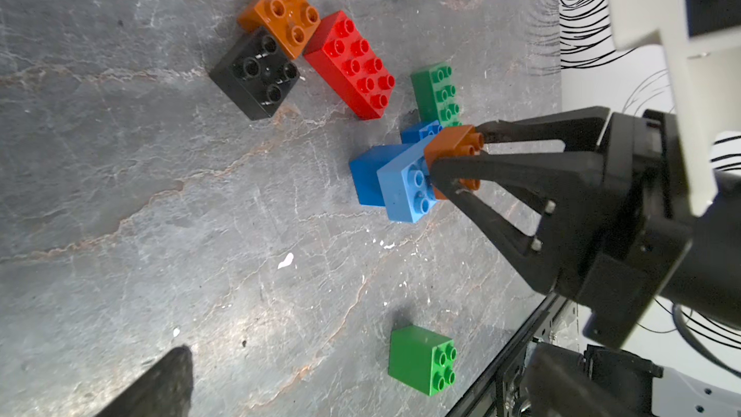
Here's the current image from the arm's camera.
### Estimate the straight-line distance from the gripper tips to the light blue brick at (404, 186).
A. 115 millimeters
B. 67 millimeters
A

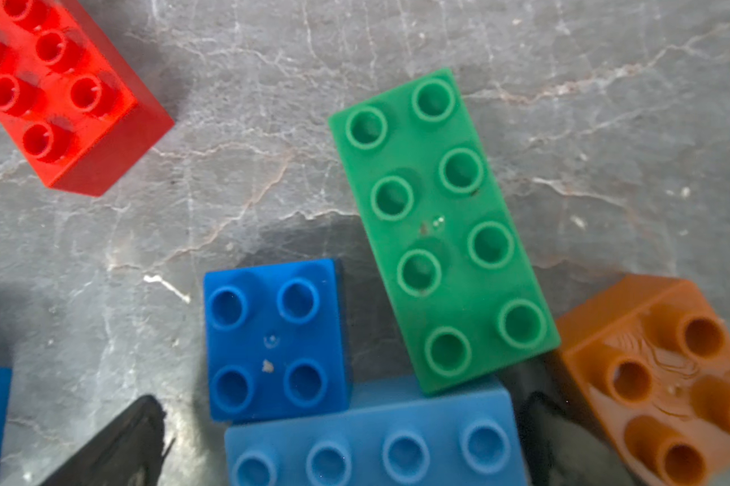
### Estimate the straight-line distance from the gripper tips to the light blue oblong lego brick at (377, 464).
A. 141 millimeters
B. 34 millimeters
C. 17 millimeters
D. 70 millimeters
C

